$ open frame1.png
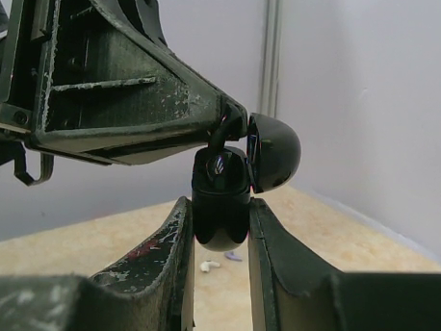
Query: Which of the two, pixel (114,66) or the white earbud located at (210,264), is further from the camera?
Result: The white earbud located at (210,264)
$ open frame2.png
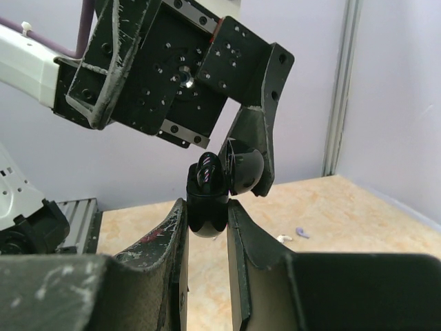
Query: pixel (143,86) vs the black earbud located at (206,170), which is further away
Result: Pixel (143,86)
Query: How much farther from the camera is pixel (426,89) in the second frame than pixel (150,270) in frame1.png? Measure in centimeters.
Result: 50.3 centimetres
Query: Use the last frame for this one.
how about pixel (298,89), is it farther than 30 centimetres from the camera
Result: Yes
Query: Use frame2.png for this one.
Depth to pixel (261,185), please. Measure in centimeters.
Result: 14.5 centimetres
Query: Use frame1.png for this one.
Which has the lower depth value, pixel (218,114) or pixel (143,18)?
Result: Pixel (218,114)
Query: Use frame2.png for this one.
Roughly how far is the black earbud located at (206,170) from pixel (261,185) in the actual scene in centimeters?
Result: 3.6 centimetres
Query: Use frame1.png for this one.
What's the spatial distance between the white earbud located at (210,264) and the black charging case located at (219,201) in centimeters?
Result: 48.9 centimetres
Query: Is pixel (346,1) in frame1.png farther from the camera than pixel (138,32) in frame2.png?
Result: Yes
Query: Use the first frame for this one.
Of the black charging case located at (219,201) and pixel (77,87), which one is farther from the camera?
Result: Pixel (77,87)
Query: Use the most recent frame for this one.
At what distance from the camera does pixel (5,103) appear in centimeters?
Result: 59.4 centimetres
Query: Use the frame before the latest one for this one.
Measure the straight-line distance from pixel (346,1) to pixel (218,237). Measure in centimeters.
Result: 70.0 centimetres
